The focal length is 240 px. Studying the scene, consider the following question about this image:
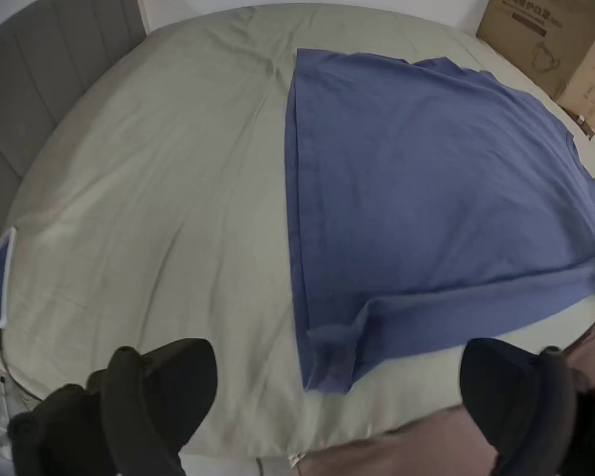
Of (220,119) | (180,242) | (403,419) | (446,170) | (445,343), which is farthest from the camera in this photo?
(220,119)

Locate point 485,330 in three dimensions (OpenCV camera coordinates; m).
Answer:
(0.152, 0.079, 0.147)

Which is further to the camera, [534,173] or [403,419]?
[534,173]

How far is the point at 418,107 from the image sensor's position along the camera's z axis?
0.875ft

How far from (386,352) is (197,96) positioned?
0.379 metres

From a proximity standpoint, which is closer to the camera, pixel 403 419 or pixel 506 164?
pixel 403 419

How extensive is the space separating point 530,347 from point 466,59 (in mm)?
686

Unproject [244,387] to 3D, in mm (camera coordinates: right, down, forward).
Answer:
(-39, 99, 141)

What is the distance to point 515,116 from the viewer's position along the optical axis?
27.3cm

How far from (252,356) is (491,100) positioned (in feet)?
1.675

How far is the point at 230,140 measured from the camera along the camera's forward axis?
0.801 ft

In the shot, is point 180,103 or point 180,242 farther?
point 180,103

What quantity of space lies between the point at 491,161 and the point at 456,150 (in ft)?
0.185

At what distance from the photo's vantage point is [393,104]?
10.55 inches

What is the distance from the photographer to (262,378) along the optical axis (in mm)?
144

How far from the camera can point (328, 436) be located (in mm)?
123

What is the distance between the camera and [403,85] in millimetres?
293

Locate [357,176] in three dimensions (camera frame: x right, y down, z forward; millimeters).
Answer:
(55, -58, 215)

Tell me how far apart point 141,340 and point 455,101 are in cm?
48.3

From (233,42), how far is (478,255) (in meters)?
0.582

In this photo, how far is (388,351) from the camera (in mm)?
149

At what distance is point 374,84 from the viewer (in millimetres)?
291

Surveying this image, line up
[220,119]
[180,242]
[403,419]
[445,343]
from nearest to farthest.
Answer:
[403,419], [445,343], [180,242], [220,119]
